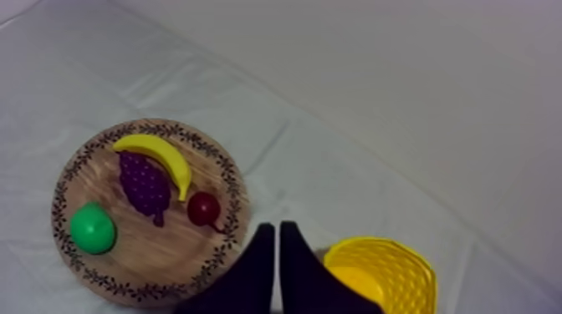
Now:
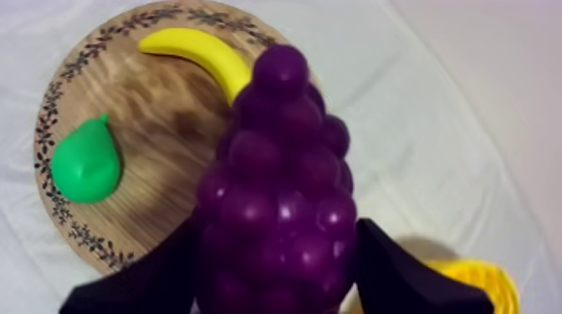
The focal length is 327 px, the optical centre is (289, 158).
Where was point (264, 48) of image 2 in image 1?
[191, 141]
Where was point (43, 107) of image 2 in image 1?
[55, 198]
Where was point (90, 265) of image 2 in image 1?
[100, 295]
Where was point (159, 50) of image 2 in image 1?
[126, 153]
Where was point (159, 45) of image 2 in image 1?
[126, 150]
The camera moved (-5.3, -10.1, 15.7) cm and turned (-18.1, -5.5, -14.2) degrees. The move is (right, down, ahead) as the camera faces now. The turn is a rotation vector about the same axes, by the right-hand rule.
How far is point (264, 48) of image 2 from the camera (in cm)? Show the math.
Same point in image 1: (191, 141)
Lens distortion: too large to triangulate
Estimated depth ~ 33.4 cm
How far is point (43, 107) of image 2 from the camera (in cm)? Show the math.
Same point in image 1: (55, 198)
Lens distortion: too large to triangulate
Estimated depth ~ 26.8 cm
